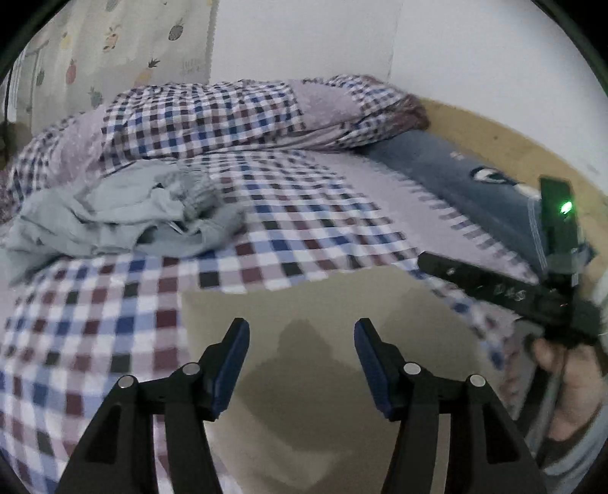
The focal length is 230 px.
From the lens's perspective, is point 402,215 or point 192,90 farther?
point 192,90

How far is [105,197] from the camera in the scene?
29.1 cm

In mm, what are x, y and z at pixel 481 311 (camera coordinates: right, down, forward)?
(264, 70, 259)

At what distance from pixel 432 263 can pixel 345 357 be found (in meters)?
0.107

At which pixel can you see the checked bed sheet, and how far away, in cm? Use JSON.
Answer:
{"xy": [296, 212], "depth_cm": 39.4}

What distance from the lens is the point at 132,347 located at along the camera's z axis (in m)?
0.166

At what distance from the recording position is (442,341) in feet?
0.663

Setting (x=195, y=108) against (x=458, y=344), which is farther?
(x=195, y=108)

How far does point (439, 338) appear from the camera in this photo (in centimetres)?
20.7

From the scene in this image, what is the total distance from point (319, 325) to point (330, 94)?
82.2 centimetres

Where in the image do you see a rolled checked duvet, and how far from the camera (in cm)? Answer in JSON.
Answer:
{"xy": [227, 117], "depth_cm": 58.0}

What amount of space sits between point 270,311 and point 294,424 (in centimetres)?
11.0

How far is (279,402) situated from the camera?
0.148 metres

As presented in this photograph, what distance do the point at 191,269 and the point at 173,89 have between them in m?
0.805

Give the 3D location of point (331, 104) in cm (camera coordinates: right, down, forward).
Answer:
(11.2, -55.5, 67.4)

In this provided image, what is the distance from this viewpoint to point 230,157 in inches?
23.28

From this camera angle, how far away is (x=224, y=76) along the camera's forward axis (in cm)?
80.3

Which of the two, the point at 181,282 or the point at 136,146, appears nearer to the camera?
the point at 181,282

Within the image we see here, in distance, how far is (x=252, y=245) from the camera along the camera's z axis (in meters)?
0.306

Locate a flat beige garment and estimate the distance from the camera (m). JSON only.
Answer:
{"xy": [304, 380], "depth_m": 0.165}
